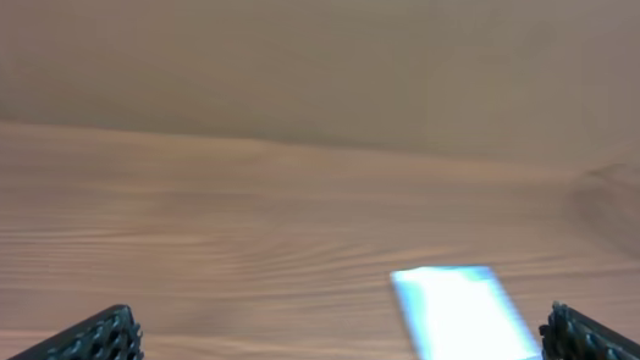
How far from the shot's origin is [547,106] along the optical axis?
1.985 ft

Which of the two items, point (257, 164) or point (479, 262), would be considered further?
point (257, 164)

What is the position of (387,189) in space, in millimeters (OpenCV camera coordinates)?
(89, 13, 517)

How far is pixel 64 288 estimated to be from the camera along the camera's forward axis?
0.326 m

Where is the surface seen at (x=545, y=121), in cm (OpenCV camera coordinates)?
(35.7, -9.3, 61.7)

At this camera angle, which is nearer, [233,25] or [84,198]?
[84,198]

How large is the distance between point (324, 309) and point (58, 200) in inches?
12.50

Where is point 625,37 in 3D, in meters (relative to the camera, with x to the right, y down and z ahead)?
(0.441, -0.206, 0.557)

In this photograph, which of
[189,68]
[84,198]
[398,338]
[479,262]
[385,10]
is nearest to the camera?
[398,338]

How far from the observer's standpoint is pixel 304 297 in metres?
0.339

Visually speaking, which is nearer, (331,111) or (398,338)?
(398,338)

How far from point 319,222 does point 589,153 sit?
504 millimetres

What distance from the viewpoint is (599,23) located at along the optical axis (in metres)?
0.548

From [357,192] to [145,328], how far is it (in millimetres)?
289

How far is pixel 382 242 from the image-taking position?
41.6 centimetres

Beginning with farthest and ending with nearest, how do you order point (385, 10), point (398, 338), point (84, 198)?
point (385, 10), point (84, 198), point (398, 338)

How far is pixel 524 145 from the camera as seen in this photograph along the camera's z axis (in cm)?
63.6

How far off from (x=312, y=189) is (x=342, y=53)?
207mm

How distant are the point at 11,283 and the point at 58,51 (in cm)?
37.4

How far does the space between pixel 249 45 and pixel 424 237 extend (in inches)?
13.86

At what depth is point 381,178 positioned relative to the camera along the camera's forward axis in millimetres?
540

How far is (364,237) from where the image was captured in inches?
16.55

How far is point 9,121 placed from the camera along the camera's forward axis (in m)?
0.608
